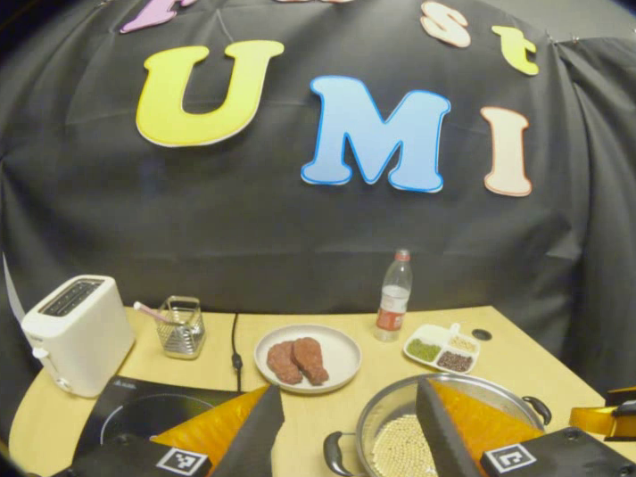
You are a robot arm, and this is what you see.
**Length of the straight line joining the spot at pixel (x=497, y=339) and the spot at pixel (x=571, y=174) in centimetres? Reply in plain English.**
The spot at pixel (x=497, y=339) and the spot at pixel (x=571, y=174) are 67.1 cm apart.

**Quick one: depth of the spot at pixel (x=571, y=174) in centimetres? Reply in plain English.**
The range from the camera to the spot at pixel (x=571, y=174) is 63.3 cm.

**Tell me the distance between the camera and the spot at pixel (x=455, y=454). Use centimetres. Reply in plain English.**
The distance from the camera to the spot at pixel (x=455, y=454) comes out to 6.0 cm.

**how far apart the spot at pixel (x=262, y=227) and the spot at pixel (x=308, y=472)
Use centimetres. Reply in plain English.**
distance from the spot at pixel (x=262, y=227) to the spot at pixel (x=308, y=472) is roughly 52.9 cm

